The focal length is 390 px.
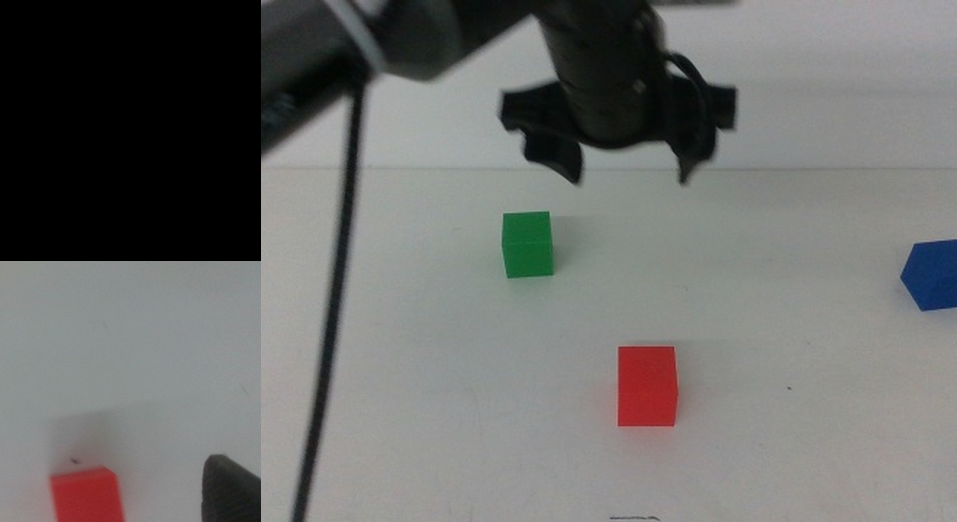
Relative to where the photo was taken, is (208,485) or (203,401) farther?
(203,401)

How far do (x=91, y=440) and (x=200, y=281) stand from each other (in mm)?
174

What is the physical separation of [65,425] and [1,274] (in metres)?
0.14

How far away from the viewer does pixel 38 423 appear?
0.32 m

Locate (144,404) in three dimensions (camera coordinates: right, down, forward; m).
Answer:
(0.012, 0.011, 0.342)

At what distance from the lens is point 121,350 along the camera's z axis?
342 mm

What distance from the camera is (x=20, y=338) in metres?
0.32

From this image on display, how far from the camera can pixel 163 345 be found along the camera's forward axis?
35.0 cm

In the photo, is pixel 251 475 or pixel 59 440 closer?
pixel 251 475

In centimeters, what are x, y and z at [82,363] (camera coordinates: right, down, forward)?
(-4.1, -2.4, 33.4)

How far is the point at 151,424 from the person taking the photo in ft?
1.12

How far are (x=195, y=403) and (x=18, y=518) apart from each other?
0.589ft

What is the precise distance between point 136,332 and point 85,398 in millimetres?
74

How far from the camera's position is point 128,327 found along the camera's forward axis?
34.5cm

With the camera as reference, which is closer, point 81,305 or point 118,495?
point 118,495

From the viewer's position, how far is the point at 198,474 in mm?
346

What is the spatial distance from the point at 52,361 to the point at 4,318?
54mm

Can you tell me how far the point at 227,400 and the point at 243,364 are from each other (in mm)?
35

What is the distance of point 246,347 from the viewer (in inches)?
14.40

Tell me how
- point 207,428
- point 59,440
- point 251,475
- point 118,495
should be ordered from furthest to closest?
point 207,428
point 59,440
point 118,495
point 251,475

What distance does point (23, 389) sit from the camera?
321mm

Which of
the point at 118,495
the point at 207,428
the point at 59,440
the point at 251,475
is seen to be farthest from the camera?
the point at 207,428

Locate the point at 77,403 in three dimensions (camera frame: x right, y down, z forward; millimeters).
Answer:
(-45, 10, 329)
